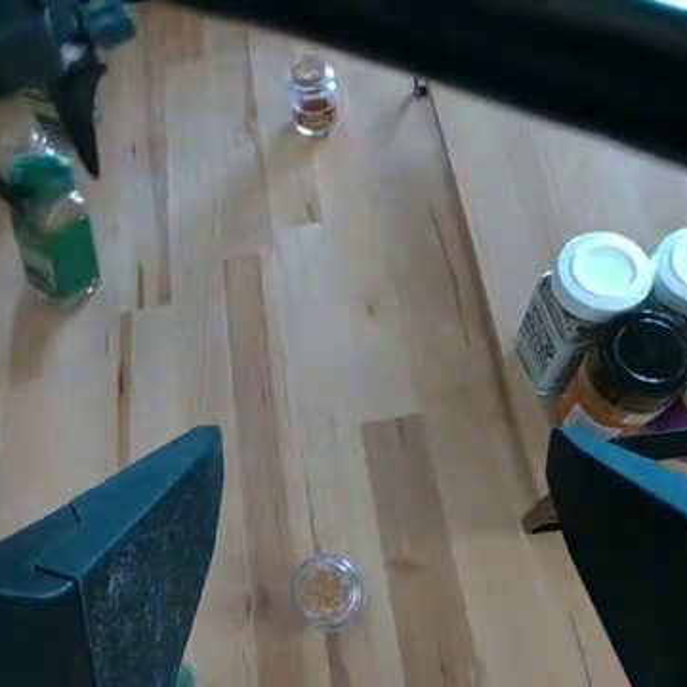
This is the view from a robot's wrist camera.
Operator: If a person looks straight into the lens, is the white lid at x=605, y=268 on their left side relative to the green-lidded jar at x=54, y=229?
Robot: yes
Operator: If the image were rotated by two quarter turns, would the green-lidded jar at x=54, y=229 sit on the right or left?
Robot: right
Operator: Suppose a fan blew on the white lid at x=605, y=268 from the side that faces away from the centre of the picture. Which way would it get pushed, right or left?
Robot: left
